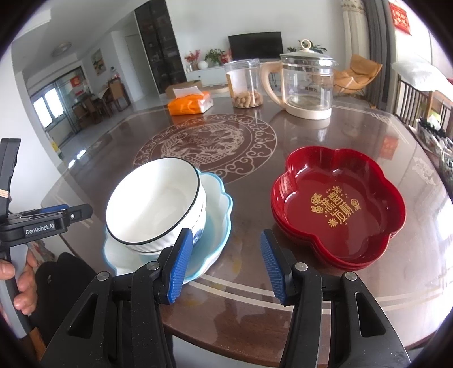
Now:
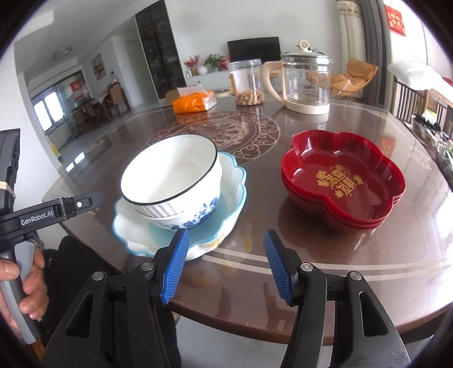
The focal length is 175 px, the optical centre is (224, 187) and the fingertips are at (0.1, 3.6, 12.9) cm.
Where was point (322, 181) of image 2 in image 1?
[316, 207]
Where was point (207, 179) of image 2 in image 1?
[190, 214]
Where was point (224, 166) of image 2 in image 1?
[212, 190]
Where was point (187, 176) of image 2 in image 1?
[172, 202]
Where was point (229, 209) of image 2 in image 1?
[215, 236]
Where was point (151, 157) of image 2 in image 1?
[137, 180]
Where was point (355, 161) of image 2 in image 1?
[354, 181]
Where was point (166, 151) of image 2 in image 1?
[151, 173]
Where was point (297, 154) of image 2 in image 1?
[291, 175]
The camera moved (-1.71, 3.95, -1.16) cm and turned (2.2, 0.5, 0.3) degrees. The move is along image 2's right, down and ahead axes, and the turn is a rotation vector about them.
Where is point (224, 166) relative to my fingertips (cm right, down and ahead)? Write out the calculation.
Same point in image 1: (212, 190)
Lens distortion: small
Without the rotation = (212, 190) rotated by (-2.2, -0.5, -0.3) degrees = (210, 197)
Parallax in y = 197 − 166 = 31 px
Pixels from centre = 197 − 187 = 10 px
Depth = (focal length × move down − pixels from centre × move ahead) ÷ parallax = (175 × 3.95 − 10 × (-1.16)) ÷ 31 = (691.25 − (-11.6)) ÷ 31 = 702.85 ÷ 31 = 22.7 cm
Right of the camera = (x − centre x) × depth ÷ focal length = (224 − 224) × 22.7 ÷ 175 = 0.0 cm
Down from the camera = (y − centre y) × depth ÷ focal length = (166 − 187) × 22.7 ÷ 175 = -2.7 cm
From the fingertips = (right, down, depth) − fingertips = (0.0, -2.7, 22.7) − (0.1, 3.6, 12.9) = (-0.1, -6.3, 9.8) cm
If I closed now, would that point be between the fingertips? no
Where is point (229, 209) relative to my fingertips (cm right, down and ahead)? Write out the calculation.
Same point in image 1: (215, 236)
Lens distortion: small
Without the rotation = (215, 236) rotated by (-2.2, -0.5, -0.3) degrees = (214, 243)
Parallax in y = 243 − 209 = 34 px
Pixels from centre = 243 − 187 = 56 px
Depth = (focal length × move down − pixels from centre × move ahead) ÷ parallax = (175 × 3.95 − 56 × (-1.16)) ÷ 34 = (691.25 − (-64.96)) ÷ 34 = 756.21 ÷ 34 = 22.2 cm
Right of the camera = (x − centre x) × depth ÷ focal length = (229 − 224) × 22.2 ÷ 175 = 0.6 cm
Down from the camera = (y − centre y) × depth ÷ focal length = (209 − 187) × 22.2 ÷ 175 = 2.8 cm
From the fingertips = (right, down, depth) − fingertips = (0.6, 2.8, 22.2) − (0.1, 3.6, 12.9) = (0.5, -0.8, 9.3) cm
If I closed now, would that point be between the fingertips? no
